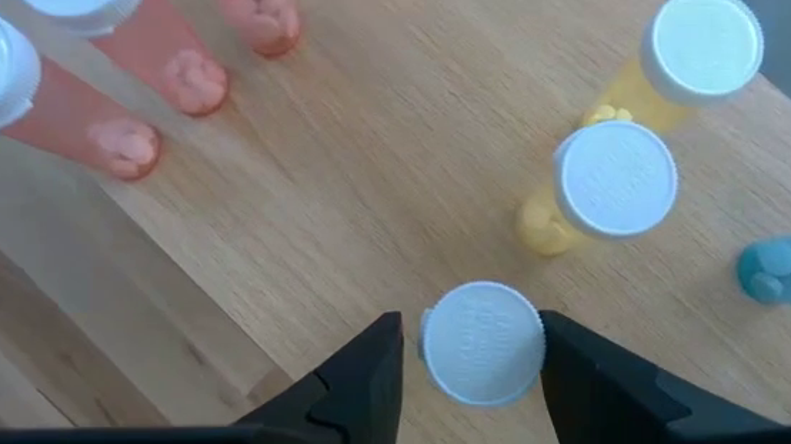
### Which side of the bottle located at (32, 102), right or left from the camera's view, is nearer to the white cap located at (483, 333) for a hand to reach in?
right

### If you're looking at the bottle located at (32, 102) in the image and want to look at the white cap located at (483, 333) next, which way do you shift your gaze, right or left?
right

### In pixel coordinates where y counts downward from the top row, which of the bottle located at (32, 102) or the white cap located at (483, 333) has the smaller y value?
the bottle

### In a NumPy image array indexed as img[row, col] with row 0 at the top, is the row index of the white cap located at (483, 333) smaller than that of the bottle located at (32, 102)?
no

